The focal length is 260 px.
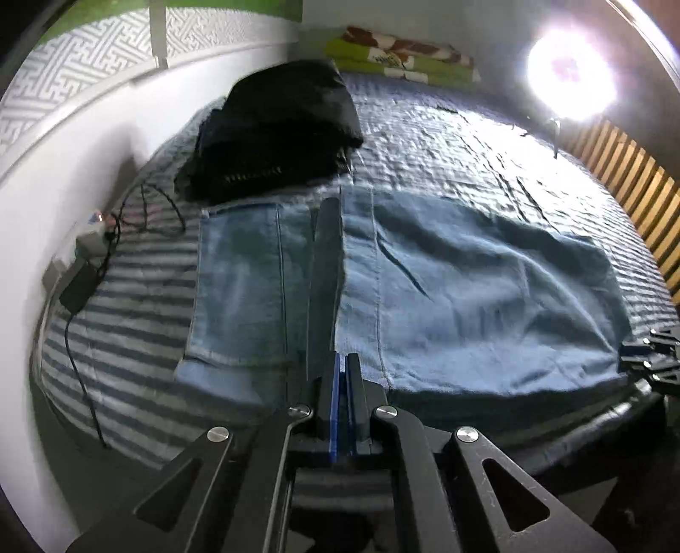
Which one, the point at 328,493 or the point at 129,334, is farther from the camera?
the point at 129,334

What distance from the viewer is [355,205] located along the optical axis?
245 mm

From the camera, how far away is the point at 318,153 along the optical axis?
30.4cm

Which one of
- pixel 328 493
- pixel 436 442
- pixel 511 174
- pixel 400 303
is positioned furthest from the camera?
pixel 511 174

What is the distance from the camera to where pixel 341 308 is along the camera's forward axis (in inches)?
7.45

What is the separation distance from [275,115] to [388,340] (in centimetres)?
29.6

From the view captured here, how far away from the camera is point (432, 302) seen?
21.0 centimetres

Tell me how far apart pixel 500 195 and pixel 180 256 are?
50.6 centimetres

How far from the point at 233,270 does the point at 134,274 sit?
163mm

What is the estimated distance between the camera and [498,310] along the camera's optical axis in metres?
0.216

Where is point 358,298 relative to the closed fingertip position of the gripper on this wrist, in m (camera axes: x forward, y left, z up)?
(0.066, -0.014, 0.028)

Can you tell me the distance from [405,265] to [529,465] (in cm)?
22.1

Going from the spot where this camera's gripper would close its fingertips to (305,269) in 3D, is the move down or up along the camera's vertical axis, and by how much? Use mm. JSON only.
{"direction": "up", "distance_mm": 52}

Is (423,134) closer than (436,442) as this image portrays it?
No

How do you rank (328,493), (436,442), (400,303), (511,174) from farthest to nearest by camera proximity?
(511,174) → (400,303) → (328,493) → (436,442)

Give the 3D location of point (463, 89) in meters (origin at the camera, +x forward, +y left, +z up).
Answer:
(0.987, -0.663, 1.075)

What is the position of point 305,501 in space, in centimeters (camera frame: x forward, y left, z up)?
(14.1, 2.5, -15.2)

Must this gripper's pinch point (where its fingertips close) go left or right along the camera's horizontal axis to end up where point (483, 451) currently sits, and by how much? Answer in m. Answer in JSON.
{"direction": "right", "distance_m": 0.040}

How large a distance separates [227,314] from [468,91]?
154.2cm

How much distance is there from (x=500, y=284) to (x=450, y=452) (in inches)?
8.56

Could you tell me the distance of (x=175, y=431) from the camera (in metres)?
0.163

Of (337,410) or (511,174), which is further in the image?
(511,174)

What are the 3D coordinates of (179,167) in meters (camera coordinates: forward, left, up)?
(0.387, 0.301, 0.228)

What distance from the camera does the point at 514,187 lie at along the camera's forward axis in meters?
0.407

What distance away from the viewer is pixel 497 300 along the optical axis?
0.721ft

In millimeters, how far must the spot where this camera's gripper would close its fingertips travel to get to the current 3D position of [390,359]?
59

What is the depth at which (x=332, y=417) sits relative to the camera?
75mm
